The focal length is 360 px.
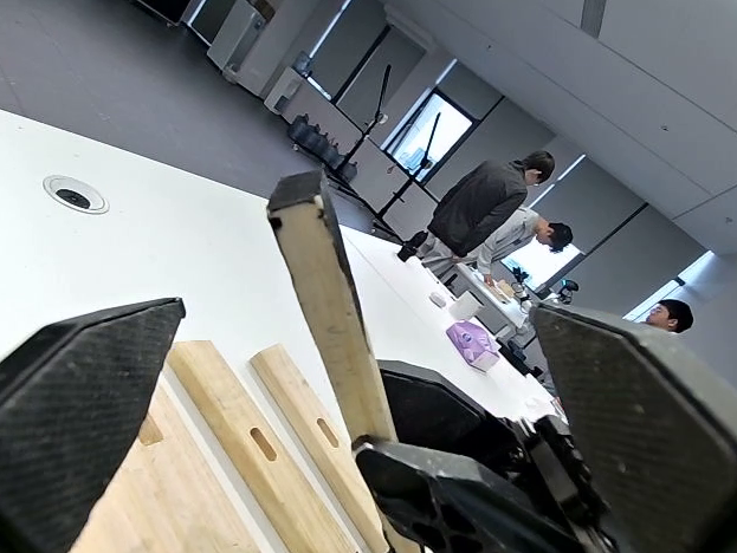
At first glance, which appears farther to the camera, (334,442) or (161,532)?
(334,442)

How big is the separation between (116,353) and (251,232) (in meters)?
0.56

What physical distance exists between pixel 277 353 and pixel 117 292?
15.9 cm

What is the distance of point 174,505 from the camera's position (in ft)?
0.66

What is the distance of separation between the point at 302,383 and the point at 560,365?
32.8 centimetres

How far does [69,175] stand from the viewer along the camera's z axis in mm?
396

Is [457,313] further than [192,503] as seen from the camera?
Yes

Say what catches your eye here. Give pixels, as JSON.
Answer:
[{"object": "crossbar", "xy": [333, 310]}]

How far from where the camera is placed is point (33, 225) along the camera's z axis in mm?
319

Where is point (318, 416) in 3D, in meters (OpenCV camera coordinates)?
(-0.049, 0.139, 0.348)

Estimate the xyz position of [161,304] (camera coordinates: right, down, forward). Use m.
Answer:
(-0.051, 0.007, 0.088)

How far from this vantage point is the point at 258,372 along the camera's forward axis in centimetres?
36.5

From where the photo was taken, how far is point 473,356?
2.963 ft

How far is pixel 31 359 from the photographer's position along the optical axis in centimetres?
5.8

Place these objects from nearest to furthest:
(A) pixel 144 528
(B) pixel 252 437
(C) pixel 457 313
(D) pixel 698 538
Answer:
(D) pixel 698 538 → (A) pixel 144 528 → (B) pixel 252 437 → (C) pixel 457 313

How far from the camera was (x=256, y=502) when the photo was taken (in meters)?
0.26

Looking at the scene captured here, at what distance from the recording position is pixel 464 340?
3.036 ft
